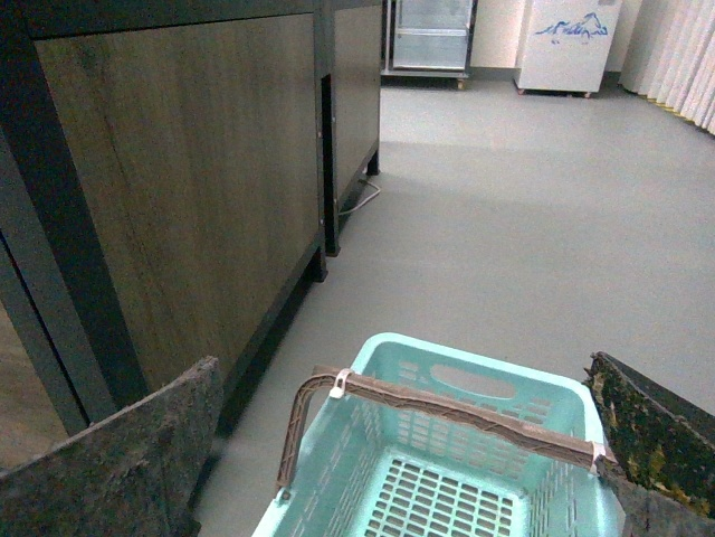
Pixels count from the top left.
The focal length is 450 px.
is the point at (201,72) further away than 70 cm from cam nope
is the point at (161,331) further away than 100 cm from cam nope
is the basket seen at (447,449) further away than 100 cm from cam nope
is the point at (249,37) further away than 100 cm from cam nope
is the point at (546,448) further away than 20 cm from cam yep
